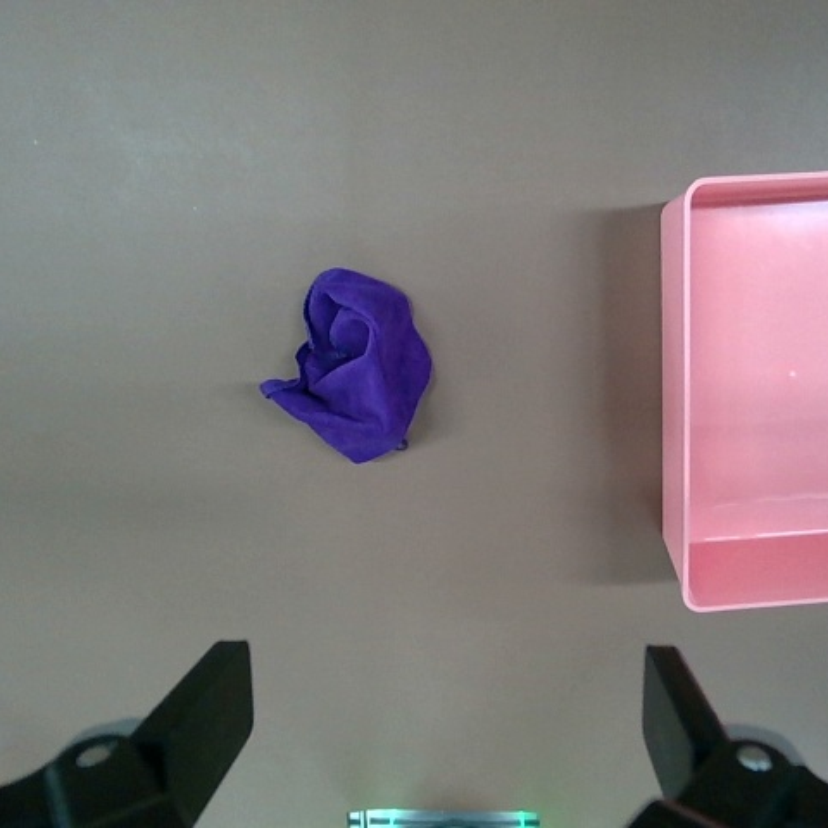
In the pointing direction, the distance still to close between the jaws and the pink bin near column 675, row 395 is 35.5 cm.
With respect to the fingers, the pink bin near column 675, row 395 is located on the right.
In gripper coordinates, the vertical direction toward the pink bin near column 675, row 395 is up.
